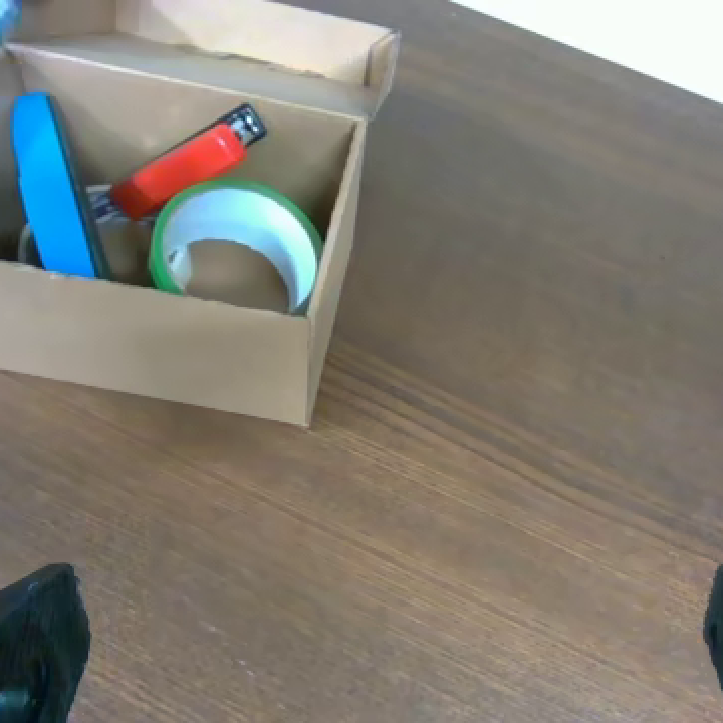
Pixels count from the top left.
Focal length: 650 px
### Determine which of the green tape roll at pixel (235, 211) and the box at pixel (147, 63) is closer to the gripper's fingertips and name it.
green tape roll

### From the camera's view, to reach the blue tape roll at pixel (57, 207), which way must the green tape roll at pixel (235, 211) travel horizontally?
left

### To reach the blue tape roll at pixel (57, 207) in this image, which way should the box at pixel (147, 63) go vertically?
down

